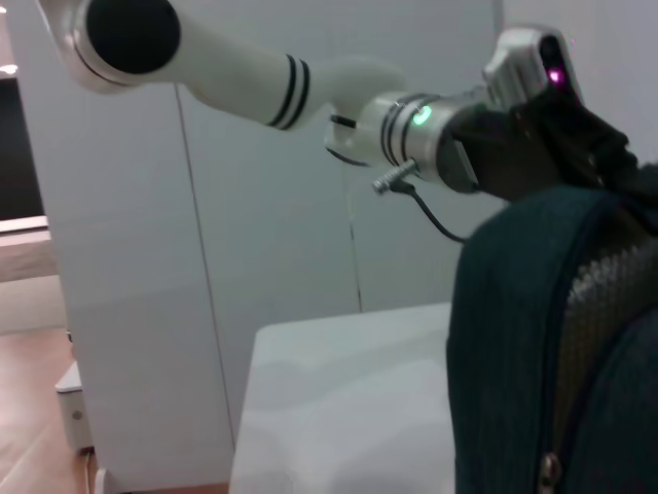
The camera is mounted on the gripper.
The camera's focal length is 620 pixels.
Prompt: please estimate depth for point 406,67
Answer in a sentence.
Response: Looking through the camera, point 406,67 is about 4.6 ft away.

Prompt: Which one is more in the foreground, point 358,94 or point 181,361? Answer in a sentence.
Response: Of point 358,94 and point 181,361, the shallower in depth is point 358,94.

Prompt: If I'm looking through this camera, how far away is point 105,200? Answer in a sentence.
Response: Along the camera's viewing axis, point 105,200 is 5.0 ft out.

Prompt: What depth does the camera see point 93,283 at? Answer in a sentence.
Response: Looking through the camera, point 93,283 is about 5.2 ft away.

